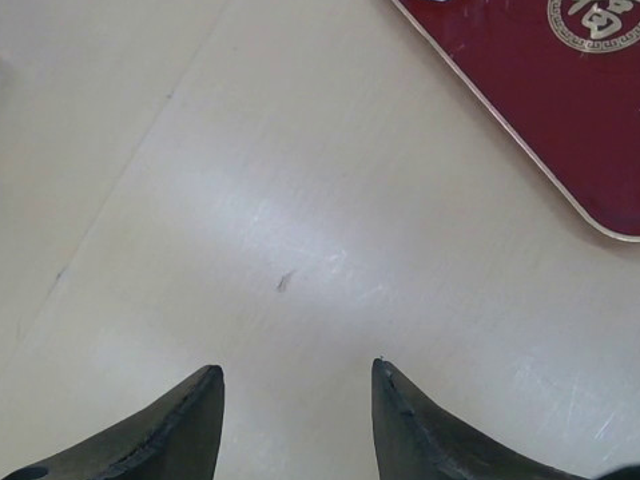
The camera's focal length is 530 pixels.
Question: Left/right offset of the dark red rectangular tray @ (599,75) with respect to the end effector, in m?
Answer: 0.154m to the right.

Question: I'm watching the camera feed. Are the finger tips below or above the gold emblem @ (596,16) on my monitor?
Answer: Below.

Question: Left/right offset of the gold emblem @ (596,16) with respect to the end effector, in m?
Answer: 0.155m to the right.

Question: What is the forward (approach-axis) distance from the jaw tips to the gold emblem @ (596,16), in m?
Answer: 0.213m.

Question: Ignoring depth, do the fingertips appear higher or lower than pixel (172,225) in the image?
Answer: Lower.

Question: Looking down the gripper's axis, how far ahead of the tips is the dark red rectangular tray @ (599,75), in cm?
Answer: 18.4cm.

